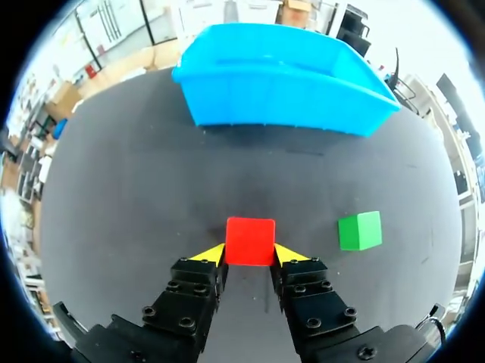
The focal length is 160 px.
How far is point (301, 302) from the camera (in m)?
0.052
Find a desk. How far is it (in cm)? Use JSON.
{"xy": [114, 228], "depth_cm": 11.6}
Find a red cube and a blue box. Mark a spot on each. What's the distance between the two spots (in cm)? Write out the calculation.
Red cube: pixel (250, 240), depth ≈ 9.8 cm
Blue box: pixel (280, 91), depth ≈ 11.4 cm
Difference in the image plane ≈ 11.6 cm
Depth difference = 11.4 - 9.8 = 1.6 cm
Total distance = sqrt(difference in the image plane^2 + depth difference^2) = sqrt(11.6^2 + 1.6^2) = 11.7 cm
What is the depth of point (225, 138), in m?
0.153
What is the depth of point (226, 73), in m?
0.096
